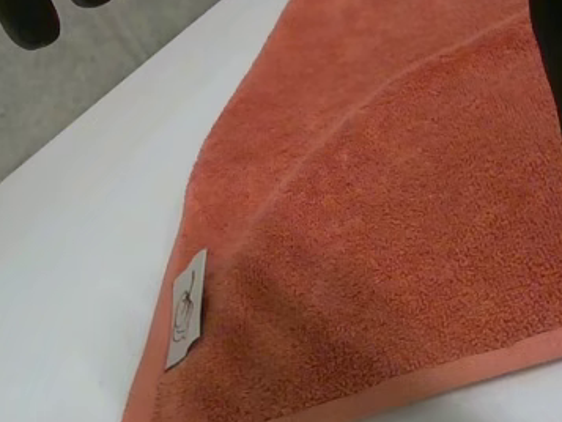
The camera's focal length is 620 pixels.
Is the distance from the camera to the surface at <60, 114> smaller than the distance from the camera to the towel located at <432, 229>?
No

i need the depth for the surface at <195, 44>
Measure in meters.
0.628 m

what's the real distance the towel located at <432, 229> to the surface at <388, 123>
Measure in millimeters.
84 mm

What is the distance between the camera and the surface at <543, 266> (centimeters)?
22.3 cm

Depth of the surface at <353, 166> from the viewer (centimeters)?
31.5 cm

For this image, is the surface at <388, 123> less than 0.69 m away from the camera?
Yes

